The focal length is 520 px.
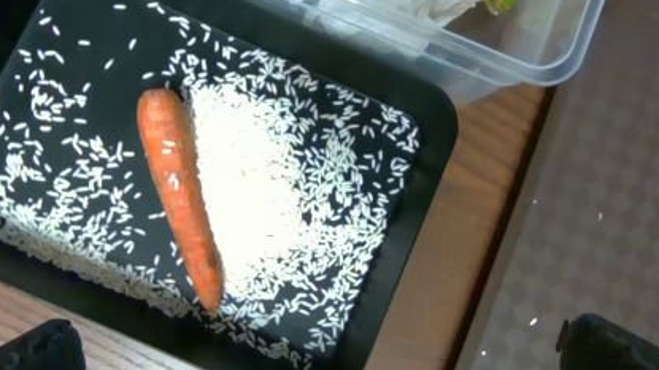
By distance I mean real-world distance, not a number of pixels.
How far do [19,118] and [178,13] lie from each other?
11.4 cm

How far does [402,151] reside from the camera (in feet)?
1.055

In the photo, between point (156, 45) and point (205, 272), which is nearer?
point (205, 272)

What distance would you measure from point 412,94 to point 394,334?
0.144 metres

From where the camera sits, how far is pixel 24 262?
0.291m

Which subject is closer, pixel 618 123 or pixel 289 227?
pixel 289 227

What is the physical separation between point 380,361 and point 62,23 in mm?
281

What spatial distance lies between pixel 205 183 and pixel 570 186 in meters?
0.229

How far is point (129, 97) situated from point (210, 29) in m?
0.065

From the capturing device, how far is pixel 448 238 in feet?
1.058

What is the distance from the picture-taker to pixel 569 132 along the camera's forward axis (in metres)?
0.334

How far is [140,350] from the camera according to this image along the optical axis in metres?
0.301

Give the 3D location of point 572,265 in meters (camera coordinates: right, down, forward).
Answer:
(0.152, 0.050, 0.327)

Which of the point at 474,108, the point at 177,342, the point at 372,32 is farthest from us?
the point at 474,108

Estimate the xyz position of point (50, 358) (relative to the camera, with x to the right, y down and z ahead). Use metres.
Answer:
(-0.046, 0.029, 0.085)

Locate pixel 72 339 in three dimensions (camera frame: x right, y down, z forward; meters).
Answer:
(-0.047, 0.028, 0.094)

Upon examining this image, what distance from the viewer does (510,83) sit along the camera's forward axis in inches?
9.94

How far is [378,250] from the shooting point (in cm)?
31.6

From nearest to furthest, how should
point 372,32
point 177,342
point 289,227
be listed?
1. point 372,32
2. point 177,342
3. point 289,227

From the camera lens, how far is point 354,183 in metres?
0.317

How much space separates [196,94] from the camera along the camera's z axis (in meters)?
0.311

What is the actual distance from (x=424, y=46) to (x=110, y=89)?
18.9cm

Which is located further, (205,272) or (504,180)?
(504,180)
